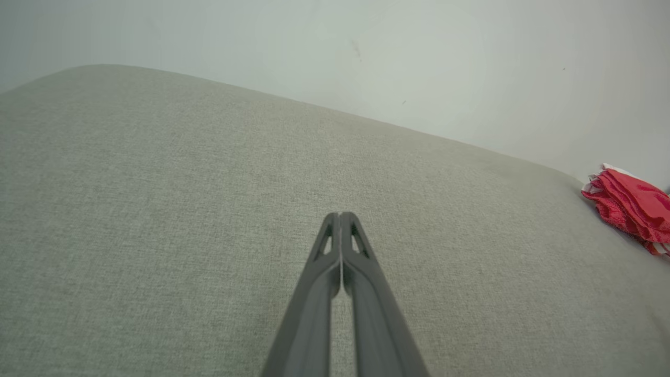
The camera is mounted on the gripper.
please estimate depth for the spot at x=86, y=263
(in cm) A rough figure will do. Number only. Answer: 14
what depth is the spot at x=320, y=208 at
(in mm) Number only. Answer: 216
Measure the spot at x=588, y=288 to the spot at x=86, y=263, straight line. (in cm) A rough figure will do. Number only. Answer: 42
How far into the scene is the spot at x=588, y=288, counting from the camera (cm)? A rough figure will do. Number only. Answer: 25
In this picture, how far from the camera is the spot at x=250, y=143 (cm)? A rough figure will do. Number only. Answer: 26
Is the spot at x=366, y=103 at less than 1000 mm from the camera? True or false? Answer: True.
